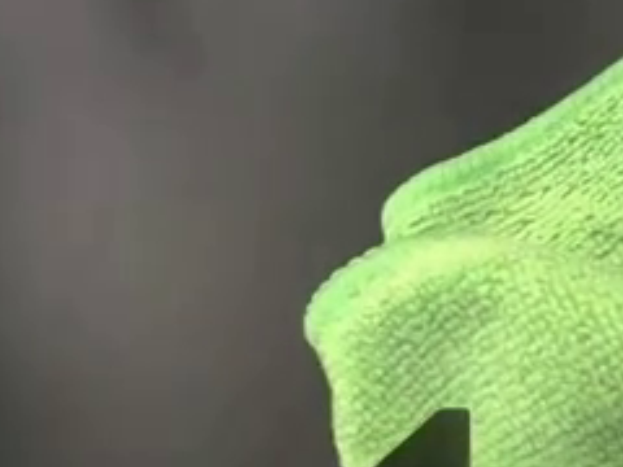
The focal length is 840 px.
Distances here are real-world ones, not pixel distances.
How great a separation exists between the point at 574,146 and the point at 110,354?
0.438 feet

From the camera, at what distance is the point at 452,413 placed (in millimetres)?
98

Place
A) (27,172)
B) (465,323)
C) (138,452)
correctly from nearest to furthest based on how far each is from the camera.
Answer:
(465,323), (138,452), (27,172)

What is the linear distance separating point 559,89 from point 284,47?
80mm

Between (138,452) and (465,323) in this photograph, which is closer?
(465,323)

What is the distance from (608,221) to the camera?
0.439 ft

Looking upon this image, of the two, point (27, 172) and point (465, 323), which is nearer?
point (465, 323)

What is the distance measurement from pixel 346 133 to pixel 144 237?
6.2 centimetres

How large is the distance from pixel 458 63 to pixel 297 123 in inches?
1.75

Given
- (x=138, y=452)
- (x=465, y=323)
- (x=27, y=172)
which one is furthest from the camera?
(x=27, y=172)

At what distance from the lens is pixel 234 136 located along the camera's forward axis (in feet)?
0.751

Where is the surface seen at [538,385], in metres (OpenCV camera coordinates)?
(0.035, 0.023, 0.123)

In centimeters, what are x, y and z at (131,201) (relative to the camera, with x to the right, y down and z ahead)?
(-4.7, -0.8, 24.0)

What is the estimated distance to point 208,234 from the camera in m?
0.221

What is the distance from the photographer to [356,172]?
0.203 meters

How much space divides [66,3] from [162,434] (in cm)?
15.1

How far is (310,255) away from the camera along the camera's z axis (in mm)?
201

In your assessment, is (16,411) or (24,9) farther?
(24,9)

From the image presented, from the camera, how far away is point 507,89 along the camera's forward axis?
18.9 centimetres

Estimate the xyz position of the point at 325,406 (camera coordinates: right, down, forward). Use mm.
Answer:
(4, 38, 184)

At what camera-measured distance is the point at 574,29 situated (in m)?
0.185

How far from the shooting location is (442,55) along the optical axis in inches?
7.97

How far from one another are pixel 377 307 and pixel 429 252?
1.3 cm
